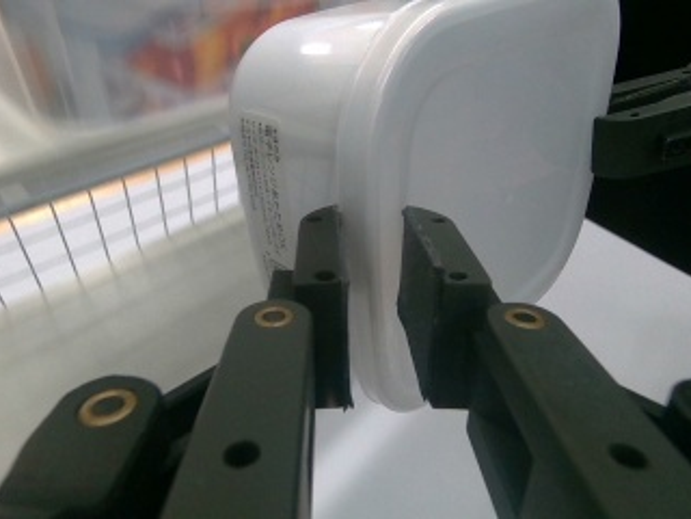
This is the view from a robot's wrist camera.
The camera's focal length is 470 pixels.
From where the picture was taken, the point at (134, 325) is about 32.6cm away.
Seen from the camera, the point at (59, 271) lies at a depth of 35.3cm.
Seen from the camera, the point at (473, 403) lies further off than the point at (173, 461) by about 2.2cm.
